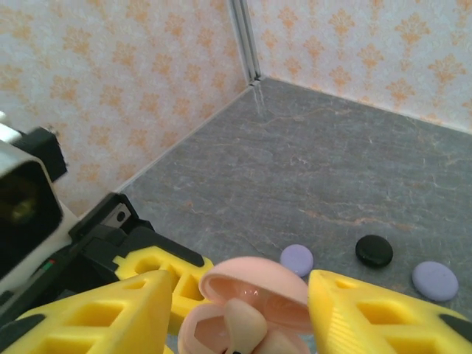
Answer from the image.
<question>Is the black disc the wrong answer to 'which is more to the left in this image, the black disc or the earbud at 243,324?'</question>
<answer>yes</answer>
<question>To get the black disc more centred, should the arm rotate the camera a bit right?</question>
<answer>yes</answer>
